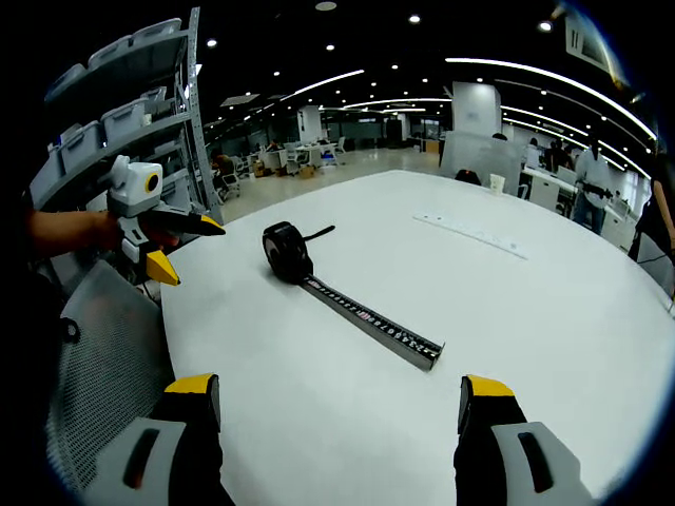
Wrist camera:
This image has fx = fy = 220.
Q1. Judging by depth only, is pixel x=237, y=337 nearer to the viewer than the black round-cased tape measure located at x=286, y=250?
A1. yes

Q2. Pixel x=316, y=127 and the black round-cased tape measure located at x=286, y=250: distance? Use a full sentence.
A2. The straight-line distance between pixel x=316, y=127 and the black round-cased tape measure located at x=286, y=250 is 240.8 in.

Q3. From where the camera sits, does pixel x=274, y=170 lie nearer than pixel x=322, y=267?
A3. no

Q4. Give me the range from the camera to pixel x=225, y=258. Use a full sentence.
A4. The distance from the camera to pixel x=225, y=258 is 17.5 in.

